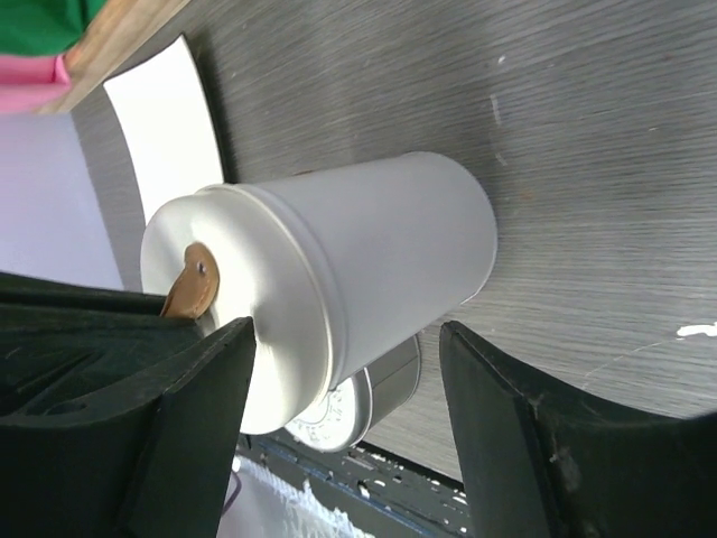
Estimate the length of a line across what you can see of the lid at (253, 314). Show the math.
Physical span ~ 9.7 cm
Edges: (174, 199), (313, 400)
Span in pixels = sqrt((313 - 174)**2 + (400 - 199)**2) = 244 px
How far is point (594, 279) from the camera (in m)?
0.23
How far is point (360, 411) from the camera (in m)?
0.29
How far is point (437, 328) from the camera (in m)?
0.31
